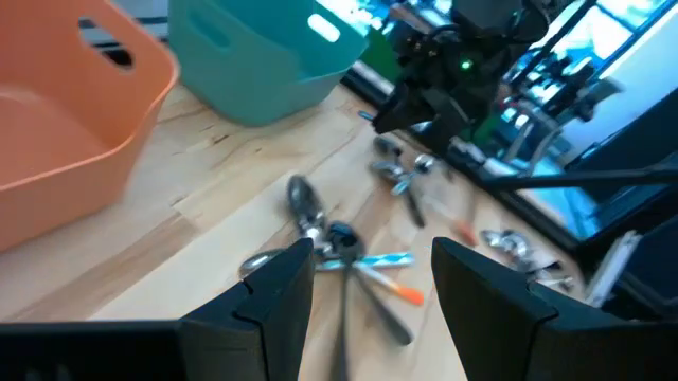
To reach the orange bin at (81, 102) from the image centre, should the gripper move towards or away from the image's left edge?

Towards

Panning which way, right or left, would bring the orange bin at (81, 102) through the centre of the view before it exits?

Left

